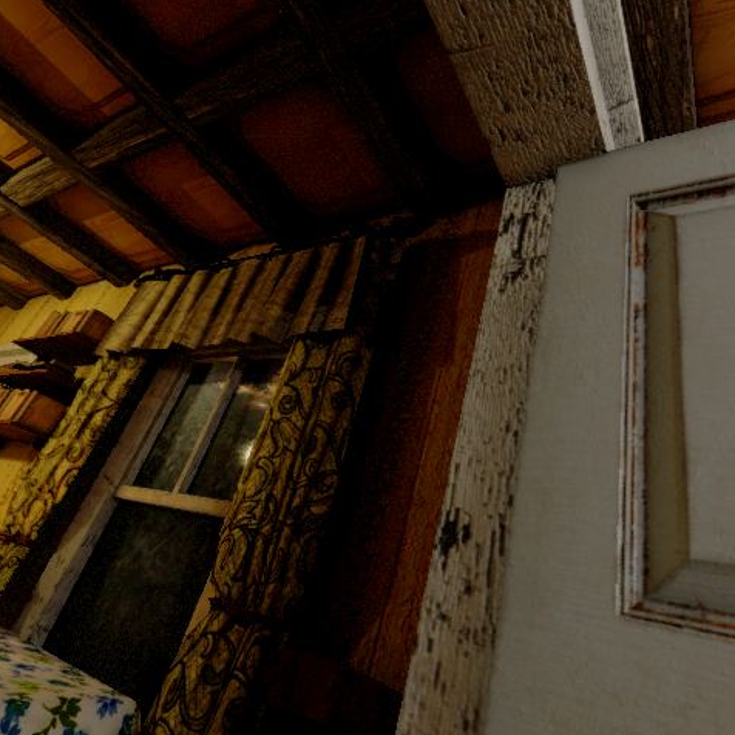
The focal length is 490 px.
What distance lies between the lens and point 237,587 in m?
1.53

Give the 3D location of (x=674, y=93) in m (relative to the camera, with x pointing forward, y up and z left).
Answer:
(1.40, 0.85, -0.95)

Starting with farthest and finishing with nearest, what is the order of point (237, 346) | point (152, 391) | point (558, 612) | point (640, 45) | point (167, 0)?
point (152, 391), point (237, 346), point (167, 0), point (640, 45), point (558, 612)

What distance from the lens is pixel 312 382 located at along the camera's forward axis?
1.82m

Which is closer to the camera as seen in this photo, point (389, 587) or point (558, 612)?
point (558, 612)

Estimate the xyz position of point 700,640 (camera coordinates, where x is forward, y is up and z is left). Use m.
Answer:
(0.51, -0.29, -0.35)

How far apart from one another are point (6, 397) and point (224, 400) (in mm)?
1518

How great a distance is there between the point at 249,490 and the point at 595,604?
50.0 inches

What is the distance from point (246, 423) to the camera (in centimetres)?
224

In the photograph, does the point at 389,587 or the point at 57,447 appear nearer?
the point at 389,587

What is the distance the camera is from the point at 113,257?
3.59 meters

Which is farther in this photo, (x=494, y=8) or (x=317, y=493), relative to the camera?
(x=317, y=493)

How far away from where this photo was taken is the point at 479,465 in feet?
2.57

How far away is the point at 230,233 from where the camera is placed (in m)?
2.96

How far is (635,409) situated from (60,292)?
14.7 ft

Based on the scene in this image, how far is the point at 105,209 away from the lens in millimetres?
3121

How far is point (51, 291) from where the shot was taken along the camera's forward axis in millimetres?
4146

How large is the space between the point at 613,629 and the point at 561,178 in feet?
2.66

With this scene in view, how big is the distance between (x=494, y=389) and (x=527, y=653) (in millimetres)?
390

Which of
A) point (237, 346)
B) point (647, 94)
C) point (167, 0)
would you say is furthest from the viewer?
point (237, 346)

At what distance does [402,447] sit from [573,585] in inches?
41.2

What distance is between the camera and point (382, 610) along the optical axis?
1398mm

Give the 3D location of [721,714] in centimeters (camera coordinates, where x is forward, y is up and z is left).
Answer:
(47, -34, -35)
